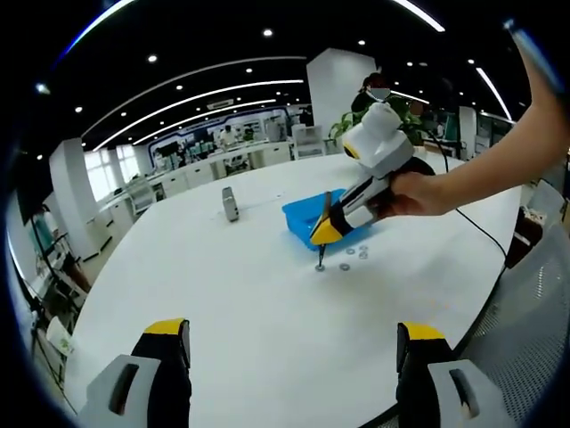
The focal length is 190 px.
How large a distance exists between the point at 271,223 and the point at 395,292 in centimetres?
31.4

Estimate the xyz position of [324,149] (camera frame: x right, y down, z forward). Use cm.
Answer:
(46.6, -130.2, 275.7)

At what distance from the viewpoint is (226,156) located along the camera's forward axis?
102.81 inches

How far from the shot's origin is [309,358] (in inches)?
6.69

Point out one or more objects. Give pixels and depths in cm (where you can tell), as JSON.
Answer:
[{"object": "white table", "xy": [223, 295], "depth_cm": 26.4}, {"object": "blue container", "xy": [298, 213]}]

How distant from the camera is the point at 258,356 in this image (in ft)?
0.583

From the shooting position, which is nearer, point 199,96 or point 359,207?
point 359,207

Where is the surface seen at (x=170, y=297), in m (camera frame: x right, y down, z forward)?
(-0.221, 0.116, 0.265)

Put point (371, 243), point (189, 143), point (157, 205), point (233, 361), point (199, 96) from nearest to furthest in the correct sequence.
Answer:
point (233, 361)
point (371, 243)
point (157, 205)
point (199, 96)
point (189, 143)

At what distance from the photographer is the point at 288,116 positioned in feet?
16.133

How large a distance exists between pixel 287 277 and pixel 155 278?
0.950 ft

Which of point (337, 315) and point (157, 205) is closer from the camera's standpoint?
point (337, 315)

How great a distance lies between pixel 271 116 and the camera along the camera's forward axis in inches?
189.55

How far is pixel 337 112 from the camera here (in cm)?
277.4

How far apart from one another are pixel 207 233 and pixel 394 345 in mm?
462

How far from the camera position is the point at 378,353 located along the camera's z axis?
6.25 inches

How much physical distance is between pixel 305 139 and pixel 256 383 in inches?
117.73

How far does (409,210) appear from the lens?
0.223 meters
